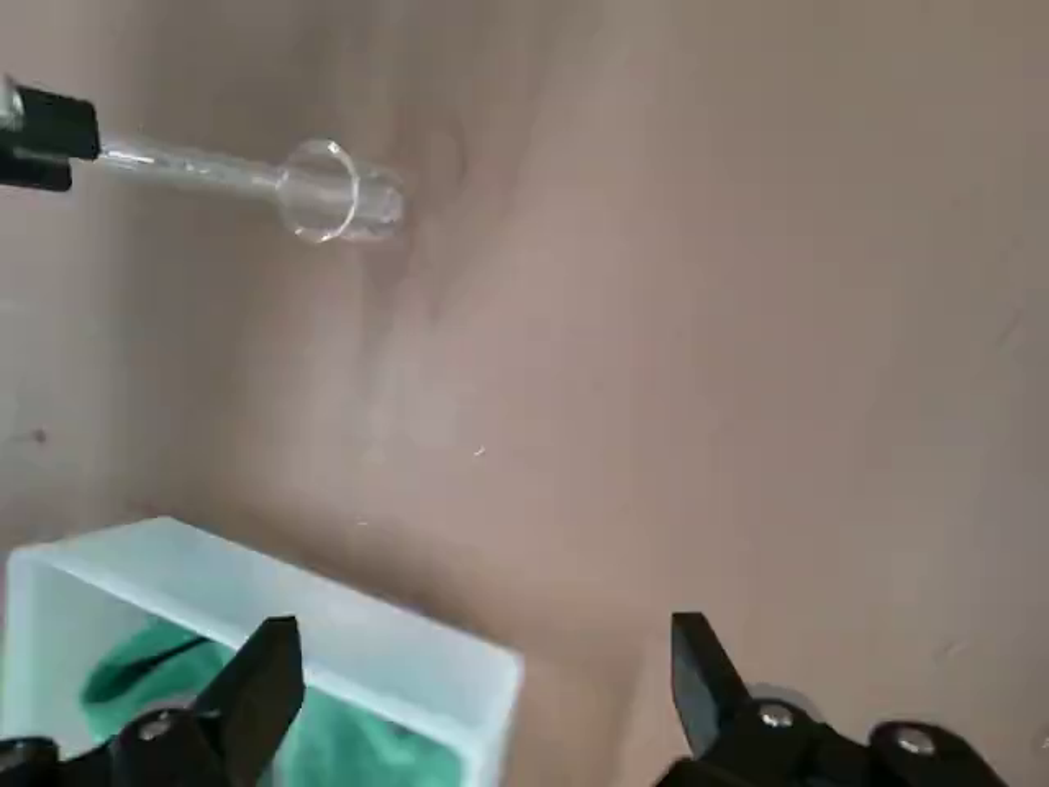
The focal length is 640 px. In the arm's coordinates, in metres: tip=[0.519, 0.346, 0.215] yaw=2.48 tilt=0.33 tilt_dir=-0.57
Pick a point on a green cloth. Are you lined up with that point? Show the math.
Green cloth: at (336, 745)
Where the gripper would land: (636, 440)
Offset right in the image ≈ -0.172 m
Offset up in the image ≈ -0.191 m
Image right, in the arm's axes = (cos(yaw), sin(yaw)) = (cos(2.48), sin(2.48)) = (-0.789, 0.614)
Image up, in the arm's axes = (-sin(yaw), cos(yaw)) = (-0.614, -0.789)
Move = offset right · image right + offset up · image up = -0.172 · (-0.789, 0.614) + (-0.191) · (-0.614, -0.789) = (0.253, 0.045) m
New position = tip + move = (0.519, 0.346) + (0.253, 0.045) = (0.772, 0.391) m
Length of the move = √(0.253² + 0.045²) = 0.257 m
Lined up (within 0.02 m)? 0.257 ≥ 0.02, so no
